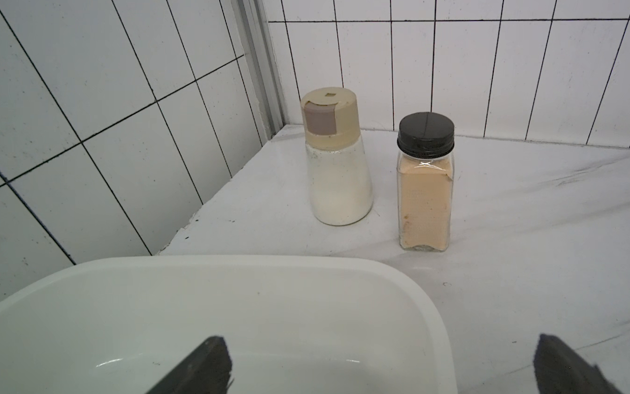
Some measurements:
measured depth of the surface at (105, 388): 23.3 centimetres
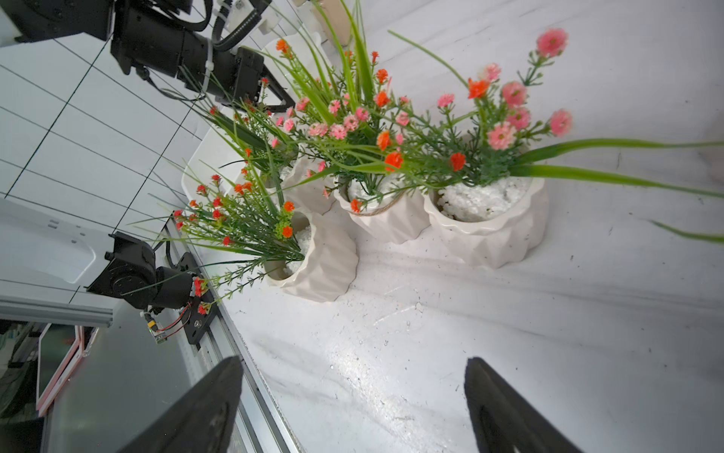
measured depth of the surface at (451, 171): 15.0 centimetres
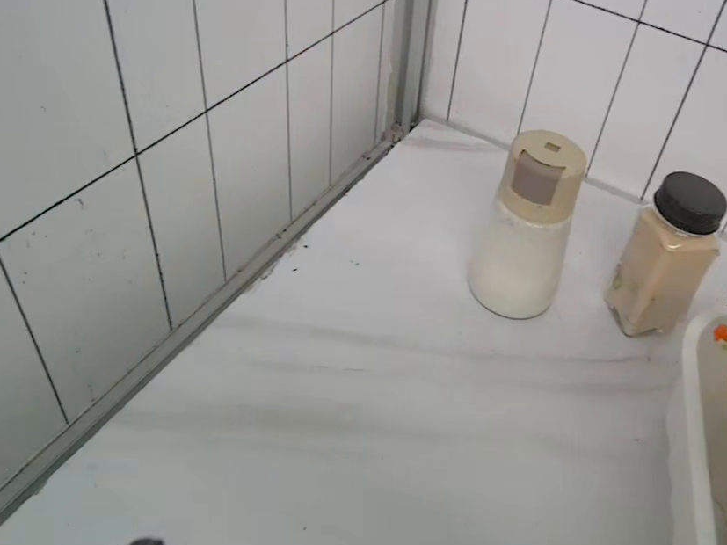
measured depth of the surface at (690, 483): 24.6 centimetres
